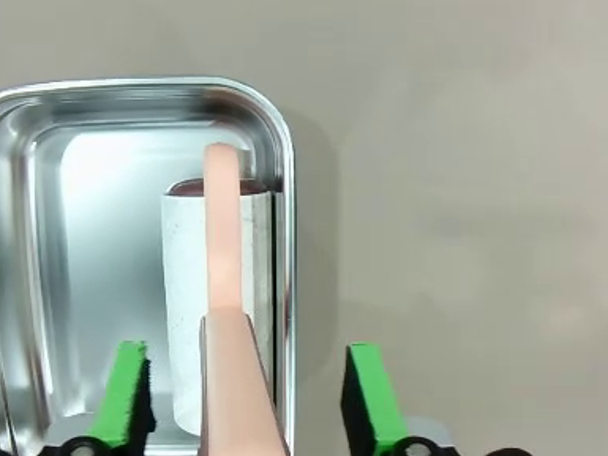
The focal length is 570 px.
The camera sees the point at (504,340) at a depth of 28.3cm.
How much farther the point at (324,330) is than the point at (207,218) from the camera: 8.1cm.
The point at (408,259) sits 27.0cm from the camera.
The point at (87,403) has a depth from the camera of 26.0cm.
